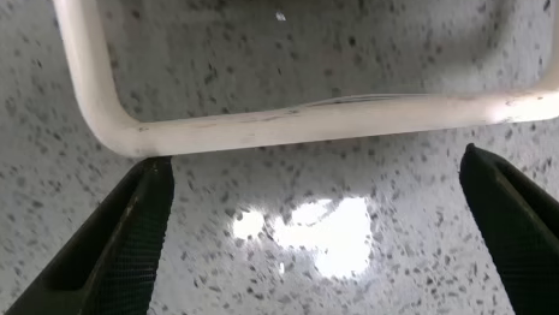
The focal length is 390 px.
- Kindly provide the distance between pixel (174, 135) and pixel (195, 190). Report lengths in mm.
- ~46 millimeters
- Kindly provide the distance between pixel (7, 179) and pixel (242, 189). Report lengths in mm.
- ~95 millimeters
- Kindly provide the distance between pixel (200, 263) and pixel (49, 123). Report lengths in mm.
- ~83 millimeters
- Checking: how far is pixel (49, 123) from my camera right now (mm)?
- ~153 millimeters
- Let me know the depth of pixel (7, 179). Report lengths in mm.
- ~157 millimeters
